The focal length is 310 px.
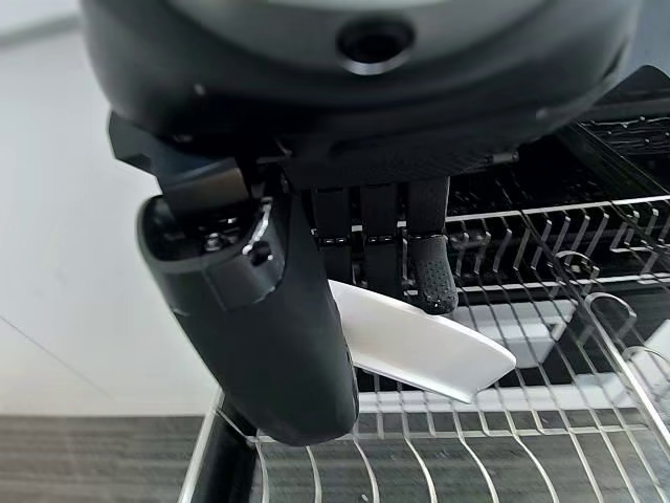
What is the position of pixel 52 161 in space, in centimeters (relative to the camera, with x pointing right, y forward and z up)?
(-23.2, 25.4, 8.5)

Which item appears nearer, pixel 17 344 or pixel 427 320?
pixel 427 320

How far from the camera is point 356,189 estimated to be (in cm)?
14.0

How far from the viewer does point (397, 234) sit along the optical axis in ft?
0.45

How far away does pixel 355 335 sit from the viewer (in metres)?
0.12

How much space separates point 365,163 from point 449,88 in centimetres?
2.4

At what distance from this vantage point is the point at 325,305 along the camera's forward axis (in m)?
0.07

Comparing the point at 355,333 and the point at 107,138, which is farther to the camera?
the point at 107,138

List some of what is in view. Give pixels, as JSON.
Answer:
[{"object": "rack", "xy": [544, 315]}, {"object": "plate", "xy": [424, 353]}]

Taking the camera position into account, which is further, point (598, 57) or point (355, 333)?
point (355, 333)

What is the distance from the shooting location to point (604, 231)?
27.7 cm

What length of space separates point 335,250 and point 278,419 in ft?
0.28

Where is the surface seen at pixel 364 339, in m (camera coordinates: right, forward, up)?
(0.012, 0.125, -0.030)

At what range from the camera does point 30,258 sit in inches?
12.82

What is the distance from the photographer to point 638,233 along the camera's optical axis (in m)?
0.28

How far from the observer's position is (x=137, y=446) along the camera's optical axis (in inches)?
26.44

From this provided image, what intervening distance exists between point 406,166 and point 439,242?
73mm
